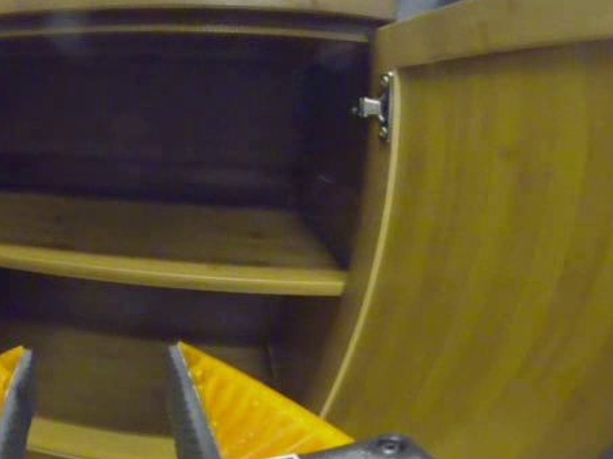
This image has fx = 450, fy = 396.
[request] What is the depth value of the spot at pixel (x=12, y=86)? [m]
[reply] 0.108 m
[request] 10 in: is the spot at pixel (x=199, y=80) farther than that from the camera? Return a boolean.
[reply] False
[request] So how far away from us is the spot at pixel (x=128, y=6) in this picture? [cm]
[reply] 4.4 cm
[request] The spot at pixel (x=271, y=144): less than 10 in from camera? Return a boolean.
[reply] True
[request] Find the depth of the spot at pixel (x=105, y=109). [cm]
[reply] 11.9 cm
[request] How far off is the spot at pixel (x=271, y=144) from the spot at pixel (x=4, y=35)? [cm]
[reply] 9.3 cm
